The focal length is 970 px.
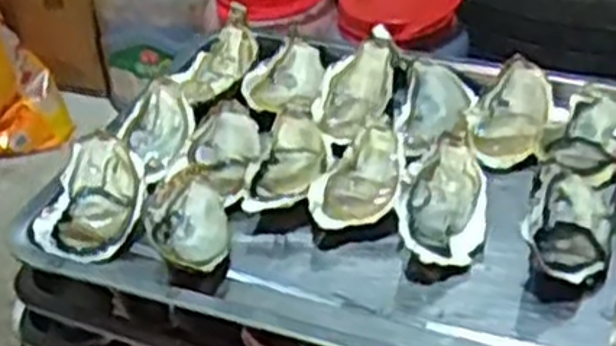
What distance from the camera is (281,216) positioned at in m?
0.589

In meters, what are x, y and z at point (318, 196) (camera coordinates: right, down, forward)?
(0.006, 0.013, 0.576)

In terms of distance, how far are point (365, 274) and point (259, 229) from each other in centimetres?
7.1

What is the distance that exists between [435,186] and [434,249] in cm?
4.5

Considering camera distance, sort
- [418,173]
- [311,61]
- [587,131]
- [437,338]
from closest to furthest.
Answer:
[437,338] < [418,173] < [587,131] < [311,61]

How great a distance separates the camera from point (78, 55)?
1500 millimetres

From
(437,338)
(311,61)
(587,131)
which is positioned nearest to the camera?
(437,338)

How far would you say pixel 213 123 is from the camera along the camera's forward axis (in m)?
0.641

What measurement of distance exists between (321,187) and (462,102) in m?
0.140

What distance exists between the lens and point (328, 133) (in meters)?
0.653

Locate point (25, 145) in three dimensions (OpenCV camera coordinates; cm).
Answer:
(-42.0, -4.1, 143.2)

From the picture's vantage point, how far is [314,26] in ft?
4.020

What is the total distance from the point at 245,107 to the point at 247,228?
0.108 m

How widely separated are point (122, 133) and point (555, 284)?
0.291 metres

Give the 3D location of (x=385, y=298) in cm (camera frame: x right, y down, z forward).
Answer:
(4.2, 6.8, 54.3)

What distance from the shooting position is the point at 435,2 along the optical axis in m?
1.200

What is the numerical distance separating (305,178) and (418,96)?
11.1 centimetres

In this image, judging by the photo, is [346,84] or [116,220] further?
[346,84]

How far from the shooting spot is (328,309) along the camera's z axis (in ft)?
1.757

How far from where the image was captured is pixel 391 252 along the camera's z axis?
57.2 cm

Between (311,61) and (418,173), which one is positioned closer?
(418,173)

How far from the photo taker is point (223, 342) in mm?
545
